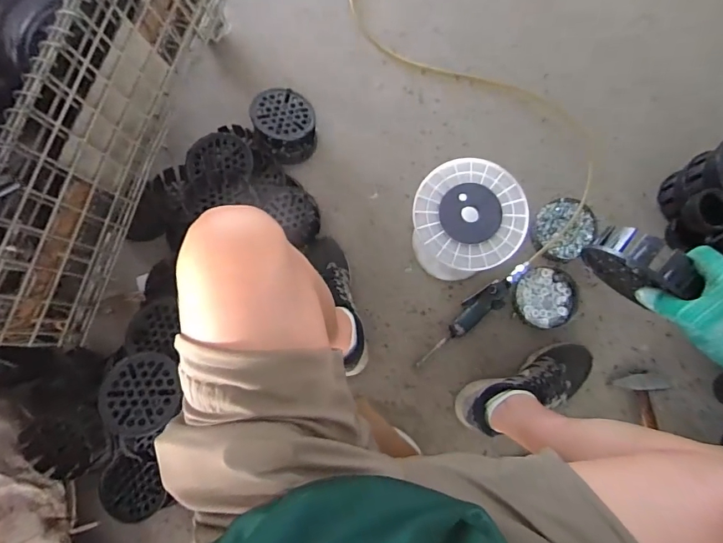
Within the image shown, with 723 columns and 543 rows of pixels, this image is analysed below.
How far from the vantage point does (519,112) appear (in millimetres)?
936

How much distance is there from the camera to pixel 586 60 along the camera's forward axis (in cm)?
88.0

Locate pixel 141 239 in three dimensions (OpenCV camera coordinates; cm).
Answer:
(-46.8, -6.8, 93.5)

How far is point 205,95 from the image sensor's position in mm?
1002

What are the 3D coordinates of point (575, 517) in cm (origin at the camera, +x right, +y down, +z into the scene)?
(23.5, 26.9, 44.4)

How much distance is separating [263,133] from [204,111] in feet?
0.668

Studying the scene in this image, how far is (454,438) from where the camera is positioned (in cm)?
85.5

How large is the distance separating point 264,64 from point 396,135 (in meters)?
0.362

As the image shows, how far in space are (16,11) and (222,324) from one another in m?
0.536

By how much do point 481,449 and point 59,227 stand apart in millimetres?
843

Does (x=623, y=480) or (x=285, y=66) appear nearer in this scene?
(x=623, y=480)

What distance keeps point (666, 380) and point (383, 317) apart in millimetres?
585

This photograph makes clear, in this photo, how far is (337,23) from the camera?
3.281 ft

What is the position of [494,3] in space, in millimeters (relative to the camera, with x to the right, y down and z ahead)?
(312, -627, 962)

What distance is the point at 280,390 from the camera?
437 millimetres

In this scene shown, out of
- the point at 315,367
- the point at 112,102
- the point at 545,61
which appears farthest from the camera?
the point at 545,61

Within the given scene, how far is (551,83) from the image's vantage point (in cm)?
93.7

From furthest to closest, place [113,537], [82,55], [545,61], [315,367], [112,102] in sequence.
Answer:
[545,61]
[113,537]
[112,102]
[82,55]
[315,367]

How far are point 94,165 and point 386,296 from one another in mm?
565

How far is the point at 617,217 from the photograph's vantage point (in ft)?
2.903

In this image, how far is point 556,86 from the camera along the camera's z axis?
925mm

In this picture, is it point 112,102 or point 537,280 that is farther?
point 537,280
